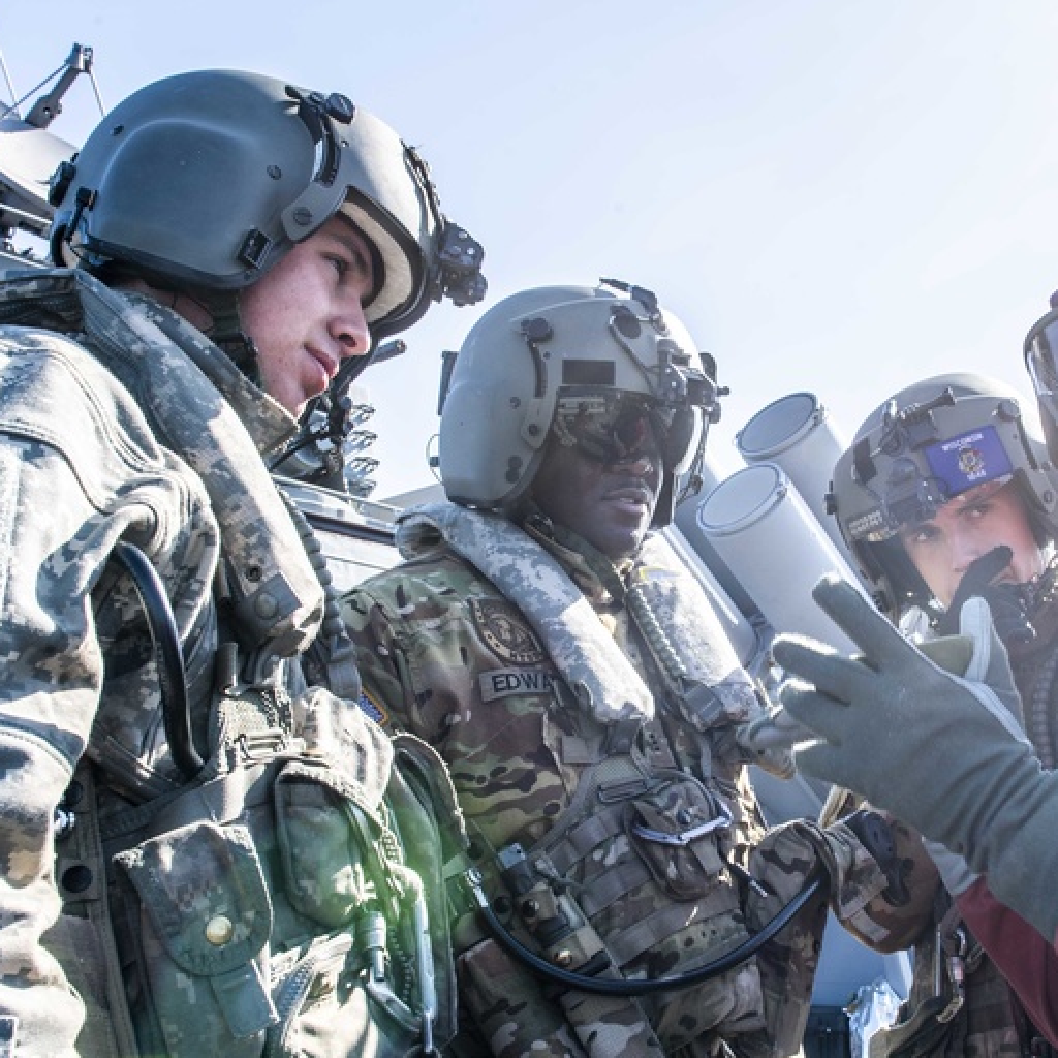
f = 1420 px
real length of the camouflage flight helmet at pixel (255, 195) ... 12.7 in
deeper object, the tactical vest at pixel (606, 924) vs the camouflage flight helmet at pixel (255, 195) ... the tactical vest
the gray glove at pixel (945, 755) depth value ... 33.6 in
